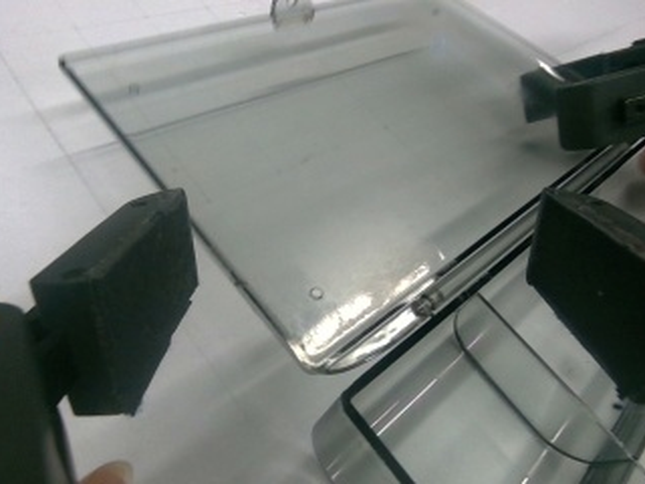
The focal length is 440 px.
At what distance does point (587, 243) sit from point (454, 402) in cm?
7.6

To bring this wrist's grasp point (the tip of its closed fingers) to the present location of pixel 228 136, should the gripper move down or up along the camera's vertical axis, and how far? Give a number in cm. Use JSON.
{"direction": "up", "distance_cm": 3.7}

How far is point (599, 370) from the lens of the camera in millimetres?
155

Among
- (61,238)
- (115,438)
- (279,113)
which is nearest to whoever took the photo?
(115,438)

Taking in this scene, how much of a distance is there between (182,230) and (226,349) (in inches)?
2.05

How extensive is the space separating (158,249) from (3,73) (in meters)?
0.134

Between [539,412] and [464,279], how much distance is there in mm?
68

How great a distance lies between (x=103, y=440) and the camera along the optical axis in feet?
0.361

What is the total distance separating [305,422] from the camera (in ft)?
0.407

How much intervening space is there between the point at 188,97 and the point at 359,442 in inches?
5.68

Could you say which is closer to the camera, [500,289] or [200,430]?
[200,430]

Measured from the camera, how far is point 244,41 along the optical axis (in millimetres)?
210

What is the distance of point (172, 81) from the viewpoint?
0.600 ft

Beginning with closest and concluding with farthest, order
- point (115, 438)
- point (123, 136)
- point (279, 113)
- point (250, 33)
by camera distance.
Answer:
point (115, 438), point (123, 136), point (279, 113), point (250, 33)

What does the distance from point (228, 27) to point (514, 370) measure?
0.196 m

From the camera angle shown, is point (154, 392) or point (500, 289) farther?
point (500, 289)

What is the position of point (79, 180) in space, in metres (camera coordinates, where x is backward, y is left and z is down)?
(-0.147, 0.080, -0.020)

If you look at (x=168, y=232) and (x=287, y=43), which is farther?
(x=287, y=43)

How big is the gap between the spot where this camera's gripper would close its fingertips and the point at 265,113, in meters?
0.099

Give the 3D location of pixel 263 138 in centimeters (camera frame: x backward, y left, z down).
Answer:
(-17.9, 2.4, -4.2)

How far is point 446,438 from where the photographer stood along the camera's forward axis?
13.0 centimetres

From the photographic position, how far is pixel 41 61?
0.561 ft

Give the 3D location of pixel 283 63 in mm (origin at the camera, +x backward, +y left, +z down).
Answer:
(-208, 18, -85)

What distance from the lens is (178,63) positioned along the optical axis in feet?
0.623

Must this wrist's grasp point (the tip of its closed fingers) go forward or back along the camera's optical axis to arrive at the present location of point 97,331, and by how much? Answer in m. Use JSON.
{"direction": "back", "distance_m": 0.041}

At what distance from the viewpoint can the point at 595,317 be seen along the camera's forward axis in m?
0.078

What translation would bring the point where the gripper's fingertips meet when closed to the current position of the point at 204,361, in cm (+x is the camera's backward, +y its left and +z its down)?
(-1.9, 4.3, 3.9)
